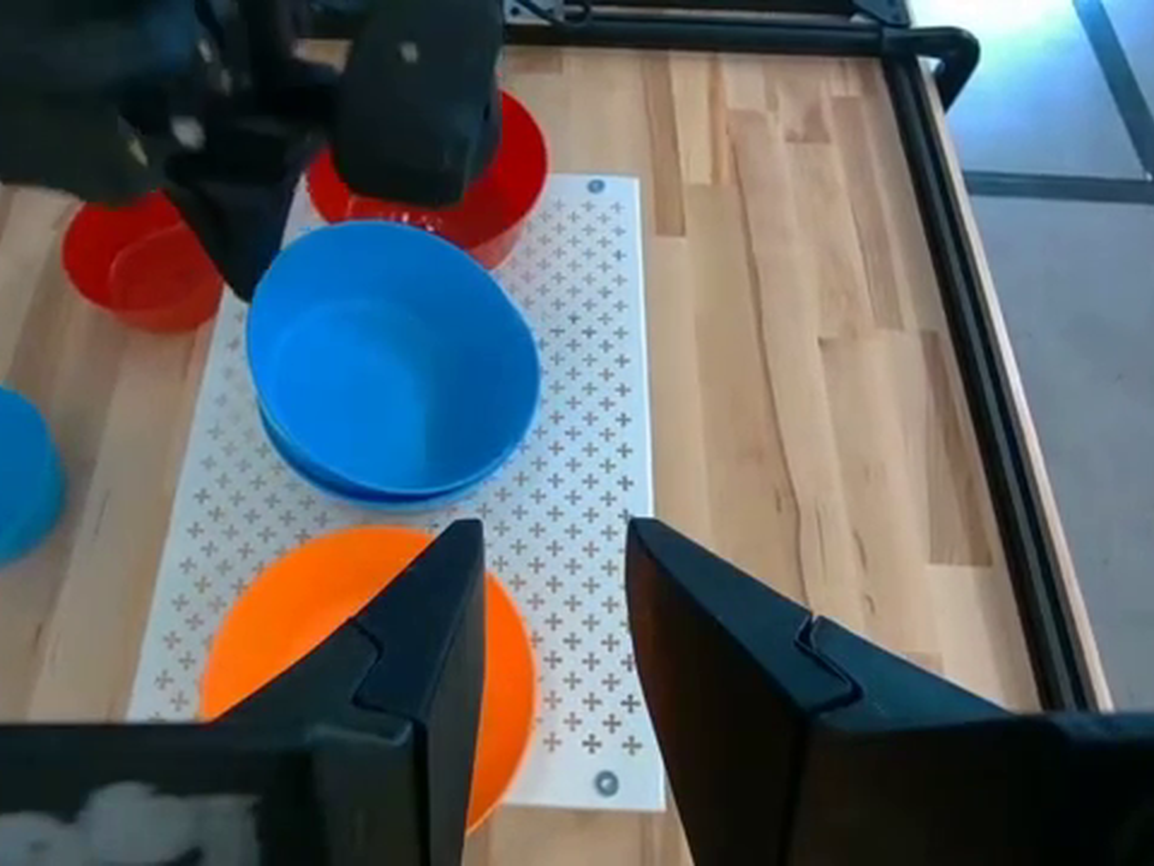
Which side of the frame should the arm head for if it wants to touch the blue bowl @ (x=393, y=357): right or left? left
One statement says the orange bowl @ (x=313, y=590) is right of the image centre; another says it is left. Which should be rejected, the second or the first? the first
